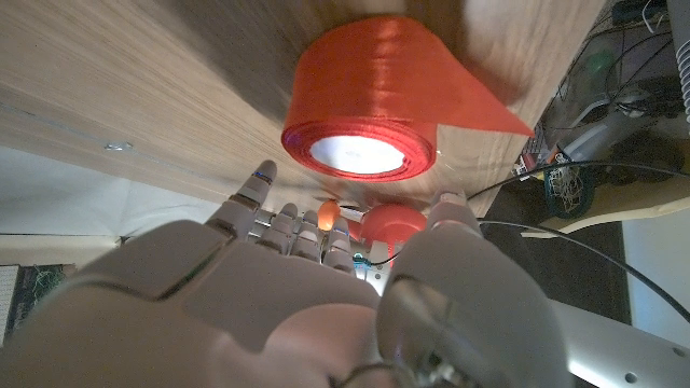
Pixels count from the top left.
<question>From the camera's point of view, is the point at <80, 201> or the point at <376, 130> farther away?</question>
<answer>point at <80, 201></answer>
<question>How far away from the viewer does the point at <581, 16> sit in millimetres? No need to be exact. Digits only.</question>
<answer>94</answer>
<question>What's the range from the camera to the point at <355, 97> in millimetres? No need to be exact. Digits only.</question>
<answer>102</answer>
